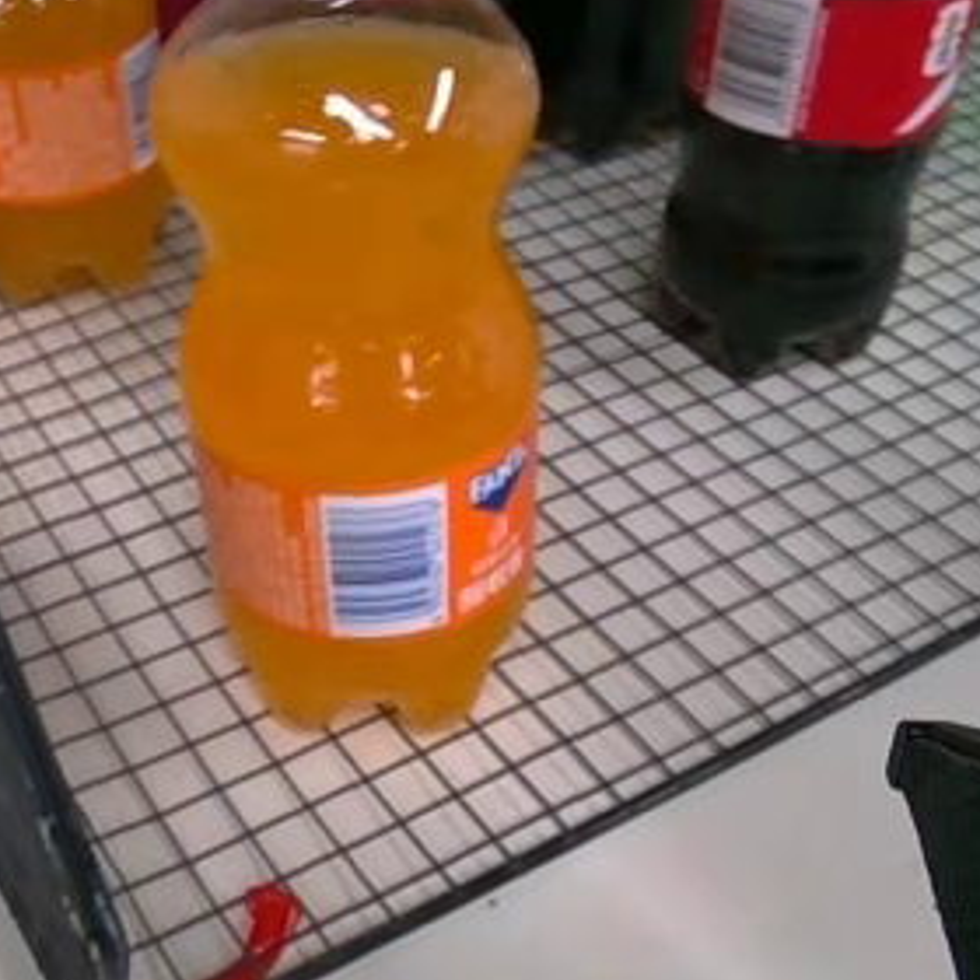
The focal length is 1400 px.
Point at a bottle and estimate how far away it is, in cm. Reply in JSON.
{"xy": [348, 92], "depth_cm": 18.9}
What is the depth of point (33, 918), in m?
0.23
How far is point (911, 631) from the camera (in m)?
0.29
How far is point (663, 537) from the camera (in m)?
0.31
